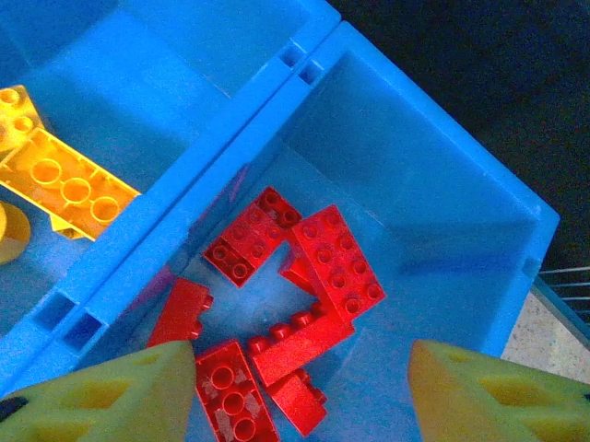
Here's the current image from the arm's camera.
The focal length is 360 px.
Operator: Tell me the horizontal and vertical moves to align the end effector with the blue tray at (132, 78).
Robot: Left: 114 millimetres and up: 54 millimetres.
Operator: Tell me the horizontal and vertical moves to align the end effector with the red block at (236, 410).
Robot: Left: 36 millimetres and down: 113 millimetres.
Operator: Quick check: fingertips to the blue tray at (132, 78), along the approach axis, how far?
Robot: 195 millimetres.
Operator: Along the approach axis only, how far from the fingertips to the red block at (236, 410)?
Robot: 68 millimetres.
